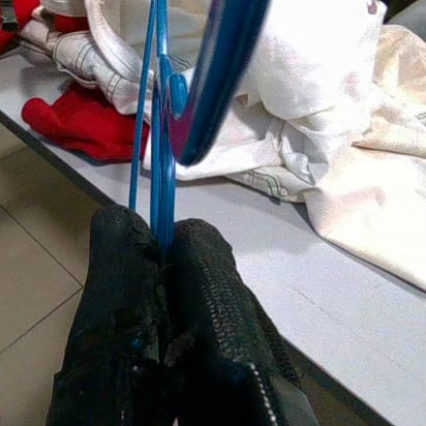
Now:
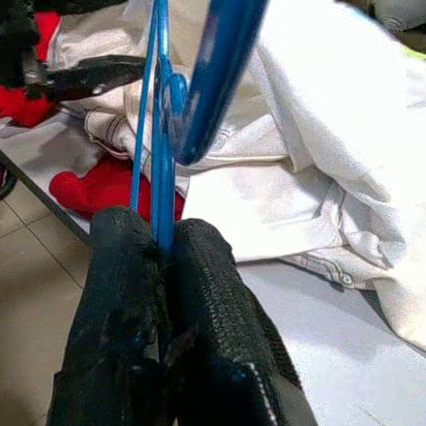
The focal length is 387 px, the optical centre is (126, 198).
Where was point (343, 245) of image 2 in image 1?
[281, 165]
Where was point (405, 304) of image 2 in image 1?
[326, 210]
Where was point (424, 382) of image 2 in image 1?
[335, 267]
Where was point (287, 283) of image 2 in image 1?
[234, 198]
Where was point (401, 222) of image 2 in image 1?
[327, 147]
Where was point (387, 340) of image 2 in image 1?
[311, 240]
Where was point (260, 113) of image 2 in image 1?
hidden
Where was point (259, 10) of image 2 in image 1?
on the gripper
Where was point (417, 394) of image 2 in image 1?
[330, 275]
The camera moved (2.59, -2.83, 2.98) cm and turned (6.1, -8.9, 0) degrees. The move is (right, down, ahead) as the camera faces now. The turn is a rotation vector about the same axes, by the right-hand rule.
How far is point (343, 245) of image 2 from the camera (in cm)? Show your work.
In image 1: (281, 165)
Lens distortion: small
Without the rotation = (281, 165) rotated by (-6.1, 8.9, 0) degrees = (355, 205)
Shift in y = 205 - 245 = -40 px
Pixels from centre = 205 - 198 = 7 px
Depth = (focal length · move down - pixels from centre · move ahead) / shift = (387 · (-2.83) - 7 · 2.98) / (-40) = (-1095.21 - 20.86) / (-40) = -1116.07 / (-40) = 27.9 cm
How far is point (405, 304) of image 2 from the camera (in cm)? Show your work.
In image 1: (326, 210)
Lens distortion: small
Without the rotation = (326, 210) rotated by (-6.1, 8.9, 0) degrees = (412, 255)
Shift in y = 255 - 304 = -49 px
Pixels from centre = 255 - 198 = 57 px
Depth = (focal length · move down - pixels from centre · move ahead) / shift = (387 · (-2.83) - 57 · 2.98) / (-49) = (-1095.21 - 169.86) / (-49) = -1265.07 / (-49) = 25.8 cm
